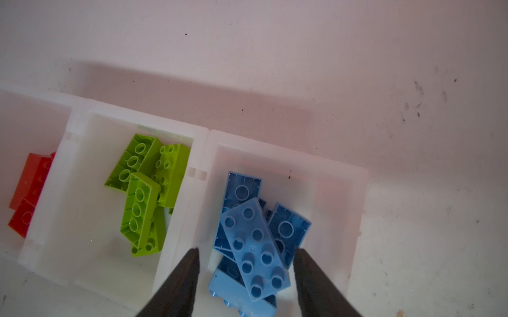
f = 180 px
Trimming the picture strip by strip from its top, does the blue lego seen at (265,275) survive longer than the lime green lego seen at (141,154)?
yes
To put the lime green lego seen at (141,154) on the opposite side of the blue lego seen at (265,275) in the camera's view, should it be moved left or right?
right
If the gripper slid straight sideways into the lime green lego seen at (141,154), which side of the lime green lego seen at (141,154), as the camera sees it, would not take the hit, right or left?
left
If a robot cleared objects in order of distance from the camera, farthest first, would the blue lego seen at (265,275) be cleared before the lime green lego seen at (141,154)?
no
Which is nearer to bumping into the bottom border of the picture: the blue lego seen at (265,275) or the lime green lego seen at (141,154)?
the blue lego
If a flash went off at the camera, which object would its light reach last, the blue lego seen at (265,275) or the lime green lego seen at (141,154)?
the lime green lego
